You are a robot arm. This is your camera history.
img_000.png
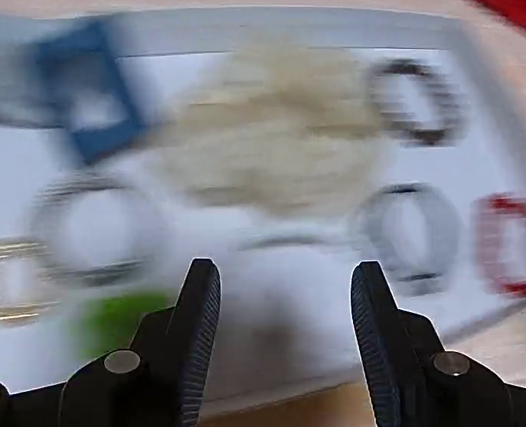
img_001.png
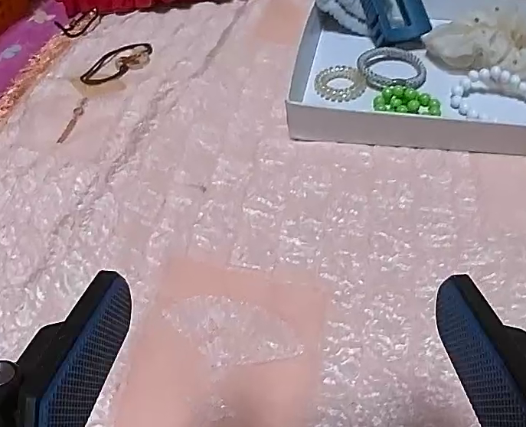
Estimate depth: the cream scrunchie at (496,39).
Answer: Depth: 33.6 cm.
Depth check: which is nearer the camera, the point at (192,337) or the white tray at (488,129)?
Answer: The point at (192,337), by the look of it.
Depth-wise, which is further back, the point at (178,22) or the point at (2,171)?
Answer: the point at (178,22)
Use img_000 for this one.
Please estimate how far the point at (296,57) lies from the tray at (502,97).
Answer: Around 15.4 cm.
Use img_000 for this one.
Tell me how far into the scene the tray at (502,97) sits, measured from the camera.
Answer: Approximately 29.3 cm.
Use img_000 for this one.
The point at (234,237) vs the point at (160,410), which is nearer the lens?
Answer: The point at (160,410) is the nearer one.
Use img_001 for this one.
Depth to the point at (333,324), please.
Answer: About 24.1 cm.
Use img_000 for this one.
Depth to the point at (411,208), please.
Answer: Somewhere near 25.8 cm.
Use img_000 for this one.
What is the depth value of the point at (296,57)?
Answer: I'd say 25.4 cm.
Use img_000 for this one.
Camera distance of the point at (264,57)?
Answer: The point at (264,57) sits about 24.8 cm away.
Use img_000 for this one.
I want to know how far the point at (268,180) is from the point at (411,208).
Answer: It's about 9.4 cm.
